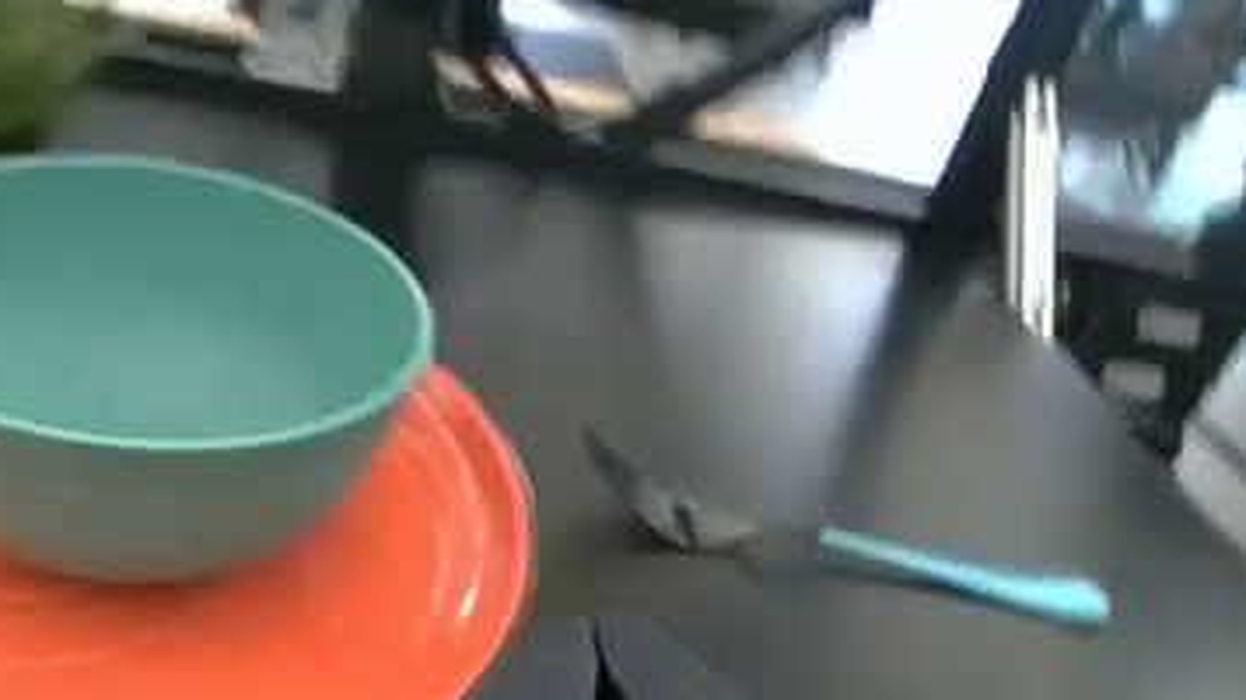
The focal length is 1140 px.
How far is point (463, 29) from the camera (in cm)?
65.9
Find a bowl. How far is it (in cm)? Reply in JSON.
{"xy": [138, 337], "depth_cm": 35.2}
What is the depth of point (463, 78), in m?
0.666
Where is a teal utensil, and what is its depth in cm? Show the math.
Pixel: (1062, 600)
Endpoints: (604, 477), (1096, 627)
Apparent size = √((1096 - 604)² + (627 - 477)²) = 514 px
Physical size ≈ 18.5 cm
Depth = focal length × physical size / apparent size = 1140 × 18.5 / 514 = 41.0 cm
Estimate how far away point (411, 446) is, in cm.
37.0
